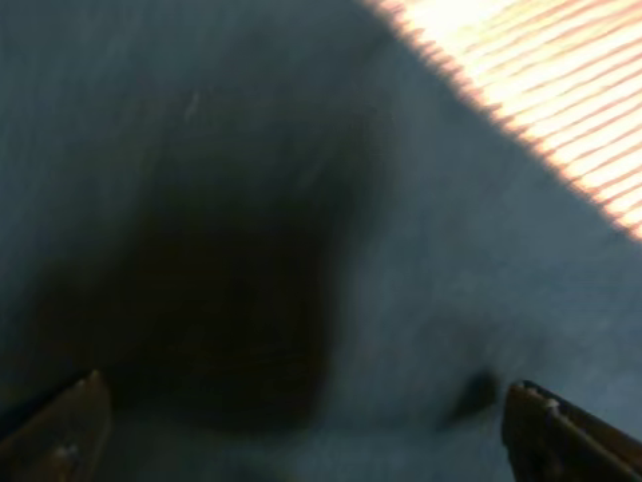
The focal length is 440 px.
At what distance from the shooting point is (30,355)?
0.342 ft

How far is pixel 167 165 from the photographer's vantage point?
10.6cm

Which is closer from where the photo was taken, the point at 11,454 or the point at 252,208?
the point at 11,454

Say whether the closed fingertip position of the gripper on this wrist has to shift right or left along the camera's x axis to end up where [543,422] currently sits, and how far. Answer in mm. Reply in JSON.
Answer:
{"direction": "right", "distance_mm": 45}

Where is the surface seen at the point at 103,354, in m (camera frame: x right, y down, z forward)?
(-0.054, 0.028, 0.106)

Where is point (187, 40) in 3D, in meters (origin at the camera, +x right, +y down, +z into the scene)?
(-0.033, -0.049, 0.105)

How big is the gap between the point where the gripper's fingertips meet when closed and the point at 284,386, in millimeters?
17

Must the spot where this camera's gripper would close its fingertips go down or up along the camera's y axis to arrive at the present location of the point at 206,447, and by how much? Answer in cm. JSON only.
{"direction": "down", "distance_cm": 1.9}

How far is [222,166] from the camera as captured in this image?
107 mm

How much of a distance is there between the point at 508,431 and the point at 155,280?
8.8 centimetres

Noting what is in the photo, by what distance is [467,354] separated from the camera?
0.11m

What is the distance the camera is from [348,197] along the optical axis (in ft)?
0.36

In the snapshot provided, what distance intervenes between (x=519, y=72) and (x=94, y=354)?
129 millimetres

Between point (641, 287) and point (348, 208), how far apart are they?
8.2 cm

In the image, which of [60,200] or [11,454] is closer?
[11,454]

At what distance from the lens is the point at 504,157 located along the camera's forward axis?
0.11 meters

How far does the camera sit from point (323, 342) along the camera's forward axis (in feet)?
0.36

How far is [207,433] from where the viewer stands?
4.29 inches

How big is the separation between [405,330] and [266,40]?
81mm

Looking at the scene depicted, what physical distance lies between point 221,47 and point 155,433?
0.10 m

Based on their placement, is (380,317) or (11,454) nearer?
(11,454)

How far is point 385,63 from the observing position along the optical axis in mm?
109

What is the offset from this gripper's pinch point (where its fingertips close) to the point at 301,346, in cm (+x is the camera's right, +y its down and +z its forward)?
(-0.1, -0.7, 1.5)

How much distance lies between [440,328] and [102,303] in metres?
0.09

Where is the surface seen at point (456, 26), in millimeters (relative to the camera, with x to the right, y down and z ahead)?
(34, -54, 111)
